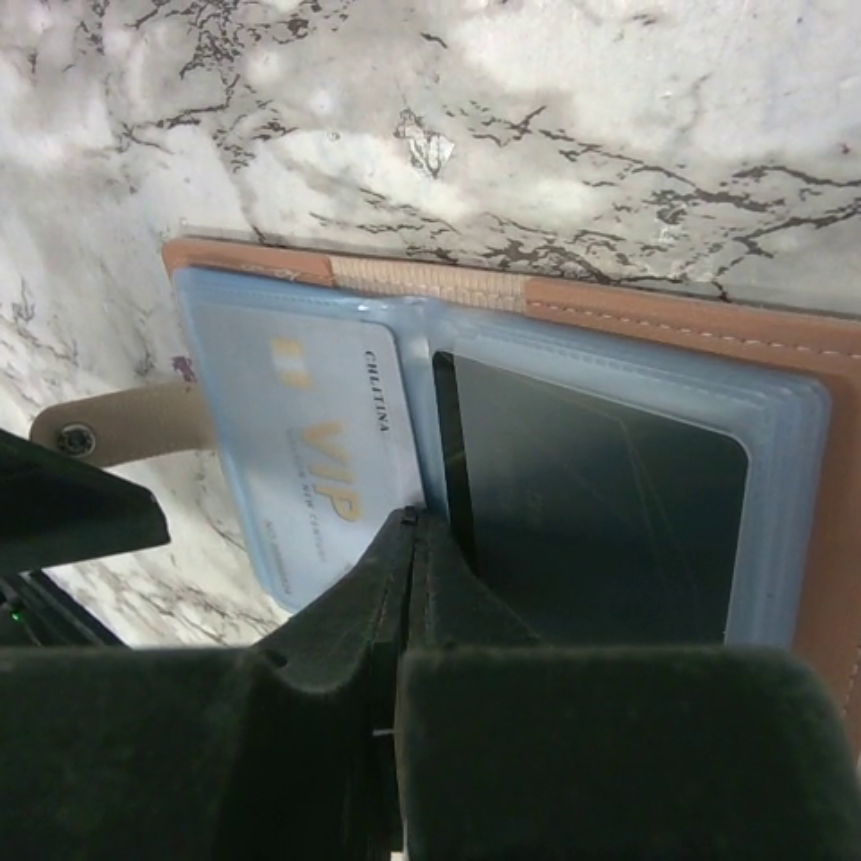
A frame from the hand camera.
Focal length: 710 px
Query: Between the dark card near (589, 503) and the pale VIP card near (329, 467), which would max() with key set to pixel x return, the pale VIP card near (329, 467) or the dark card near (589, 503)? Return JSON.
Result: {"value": "the dark card"}
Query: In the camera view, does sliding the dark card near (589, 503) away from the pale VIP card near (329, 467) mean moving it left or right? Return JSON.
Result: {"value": "right"}
